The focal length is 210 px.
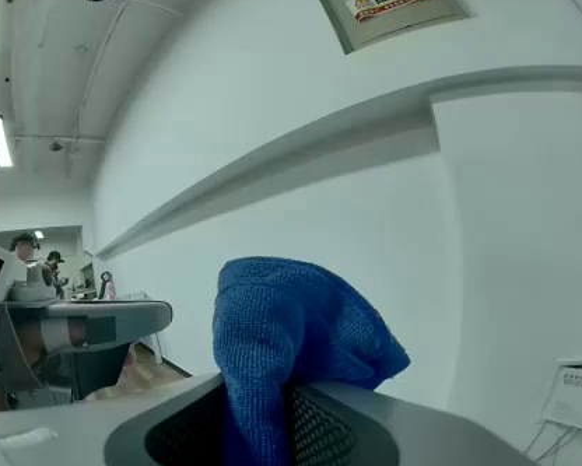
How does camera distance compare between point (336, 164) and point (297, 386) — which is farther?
point (336, 164)

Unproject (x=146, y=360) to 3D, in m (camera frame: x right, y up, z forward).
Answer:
(-1.572, -1.355, 1.709)

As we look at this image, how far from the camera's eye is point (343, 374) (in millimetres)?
98

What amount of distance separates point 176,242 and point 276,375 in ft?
5.29

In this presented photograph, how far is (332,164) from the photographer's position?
854 millimetres

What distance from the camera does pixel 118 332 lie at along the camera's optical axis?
0.361ft

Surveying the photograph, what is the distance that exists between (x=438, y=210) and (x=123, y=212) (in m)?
2.33

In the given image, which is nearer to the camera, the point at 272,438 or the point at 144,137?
the point at 272,438

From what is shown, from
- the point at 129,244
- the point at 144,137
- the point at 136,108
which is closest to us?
the point at 144,137

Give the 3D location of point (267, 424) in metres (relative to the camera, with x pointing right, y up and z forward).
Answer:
(-0.007, -0.080, 0.067)

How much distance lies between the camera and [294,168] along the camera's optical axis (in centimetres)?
94.4

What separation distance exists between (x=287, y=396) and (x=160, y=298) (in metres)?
1.98

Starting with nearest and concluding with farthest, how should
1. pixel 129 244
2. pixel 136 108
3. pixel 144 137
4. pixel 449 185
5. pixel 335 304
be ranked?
pixel 335 304 < pixel 449 185 < pixel 144 137 < pixel 136 108 < pixel 129 244

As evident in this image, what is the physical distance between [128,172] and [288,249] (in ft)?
5.80

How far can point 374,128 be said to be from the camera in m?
0.76

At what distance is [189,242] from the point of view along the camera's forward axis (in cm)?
135.5

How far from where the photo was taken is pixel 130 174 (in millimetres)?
1588

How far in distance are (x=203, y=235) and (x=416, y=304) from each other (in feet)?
3.89

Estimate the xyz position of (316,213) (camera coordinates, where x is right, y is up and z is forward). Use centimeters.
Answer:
(10.6, 8.1, 88.1)

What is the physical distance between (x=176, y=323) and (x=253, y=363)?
5.827 ft

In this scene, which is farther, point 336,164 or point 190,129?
point 190,129

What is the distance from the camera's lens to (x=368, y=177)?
0.78m

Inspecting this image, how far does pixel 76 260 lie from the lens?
3.04m
